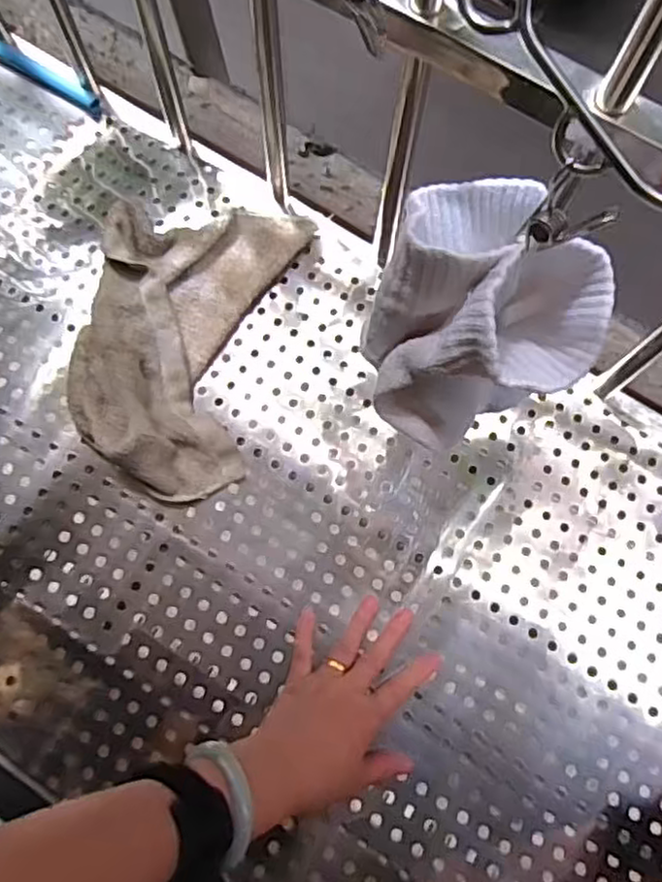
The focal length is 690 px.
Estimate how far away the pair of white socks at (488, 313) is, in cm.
30.6
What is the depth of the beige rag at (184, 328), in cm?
59.4
